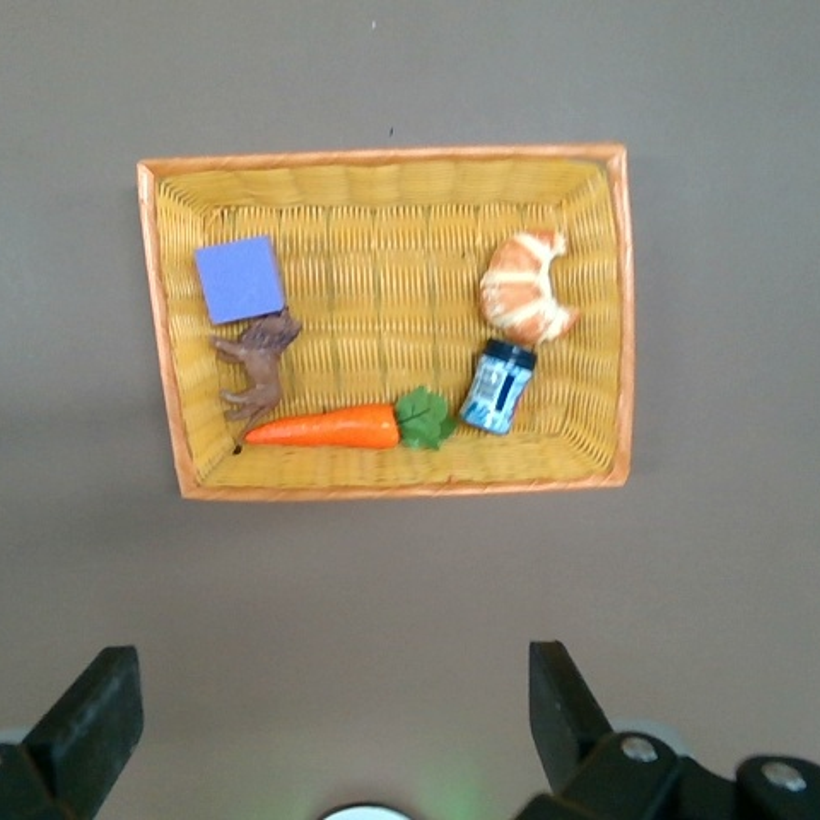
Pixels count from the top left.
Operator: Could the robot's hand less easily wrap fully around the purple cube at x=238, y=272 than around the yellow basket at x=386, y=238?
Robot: no
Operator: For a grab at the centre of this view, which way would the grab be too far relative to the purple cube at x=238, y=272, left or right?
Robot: right
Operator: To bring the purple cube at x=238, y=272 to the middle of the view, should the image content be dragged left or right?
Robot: right
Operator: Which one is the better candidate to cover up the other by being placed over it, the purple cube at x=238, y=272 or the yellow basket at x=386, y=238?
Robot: the yellow basket
